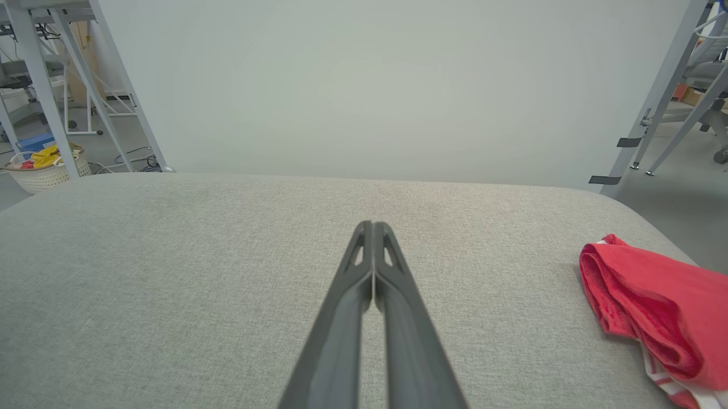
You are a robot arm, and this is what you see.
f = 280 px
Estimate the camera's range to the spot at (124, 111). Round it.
approximately 90in
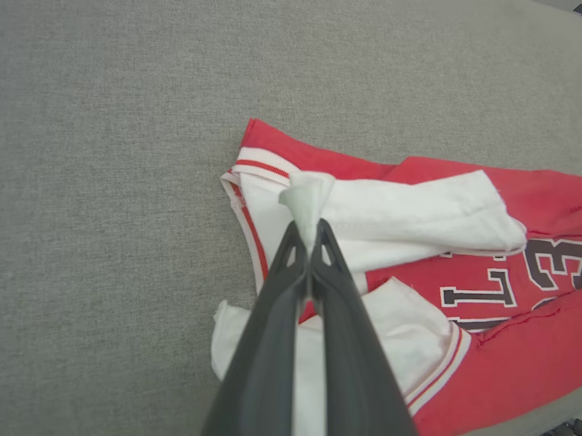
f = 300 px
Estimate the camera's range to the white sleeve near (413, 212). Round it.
approximately 6in
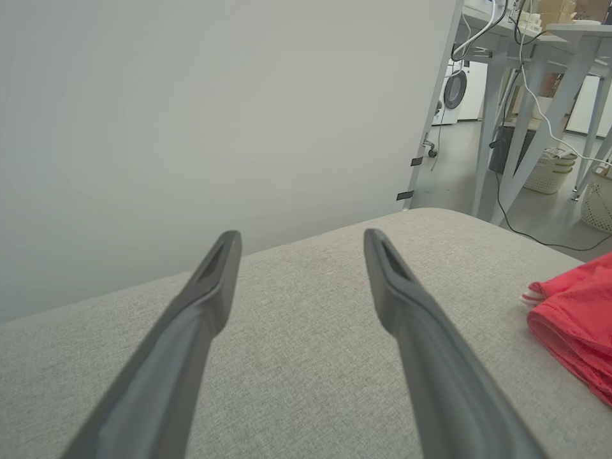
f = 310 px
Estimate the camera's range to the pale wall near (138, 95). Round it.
approximately 16in
